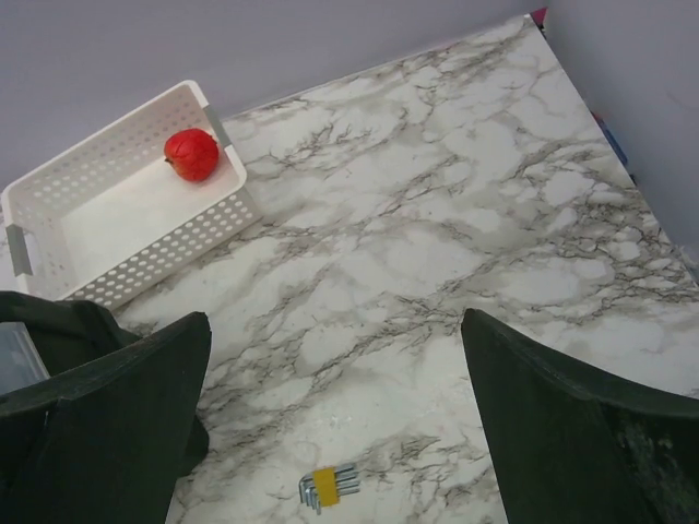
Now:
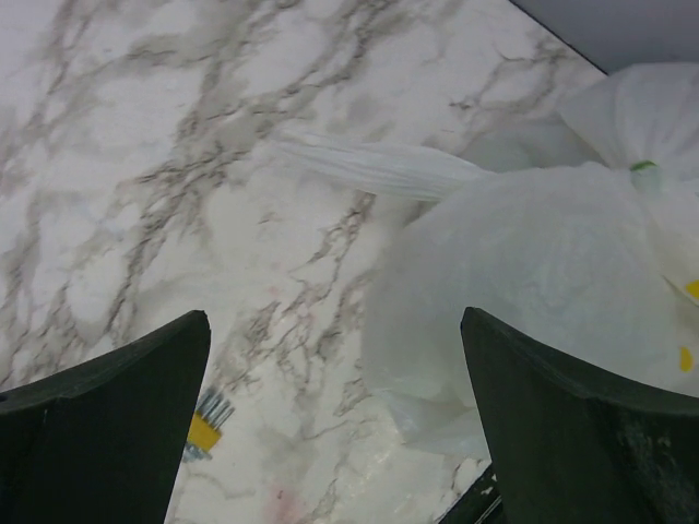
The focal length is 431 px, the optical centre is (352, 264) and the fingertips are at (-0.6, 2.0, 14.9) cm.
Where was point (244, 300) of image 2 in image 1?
[416, 421]
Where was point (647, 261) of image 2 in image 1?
out of view
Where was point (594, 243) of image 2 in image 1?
out of view
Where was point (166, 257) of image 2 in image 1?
[384, 356]
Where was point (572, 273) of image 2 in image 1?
out of view
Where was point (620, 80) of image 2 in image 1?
out of view
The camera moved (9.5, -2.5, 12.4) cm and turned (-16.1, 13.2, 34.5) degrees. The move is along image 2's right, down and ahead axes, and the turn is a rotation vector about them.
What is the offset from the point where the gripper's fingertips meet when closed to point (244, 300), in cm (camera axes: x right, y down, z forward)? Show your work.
Same point in image 1: (416, 421)
Lens distortion: small
Corrected for the turn = (416, 421) rotated by (16.1, -13.2, -34.5) degrees = (359, 267)
Shift in x = 359 - 244 = 115 px
Pixels from centre = 359 - 352 = 7 px
Depth = (focal length · move right - pixels from centre · move ahead) / shift = (431 · 9.5 - 7 · 12.4) / 115 = (4094.5 - 86.8) / 115 = 4007.7 / 115 = 34.8 cm
Right of the camera = (x - centre x) · depth / focal length = (244 - 352) · 34.8 / 431 = -8.7 cm
Down from the camera = (y - centre y) · depth / focal length = (300 - 264) · 34.8 / 431 = 2.9 cm
Offset = (right, down, depth) - fingertips = (-8.7, 2.9, 34.8) - (-0.6, 2.0, 14.9) = (-8.1, 0.9, 19.9) cm
Between the fingers? no
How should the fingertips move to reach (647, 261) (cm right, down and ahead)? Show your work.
Same point in image 1: out of view, so can't triangulate
Depth by eye ≈ 18.0 cm
Right of the camera ≈ 12.5 cm
Down from the camera ≈ -0.1 cm
Offset = (right, down, depth) - fingertips = (12.5, -0.1, 18.0) - (-0.6, 2.0, 14.9) = (13.1, -2.1, 3.1) cm
Between the fingers? no
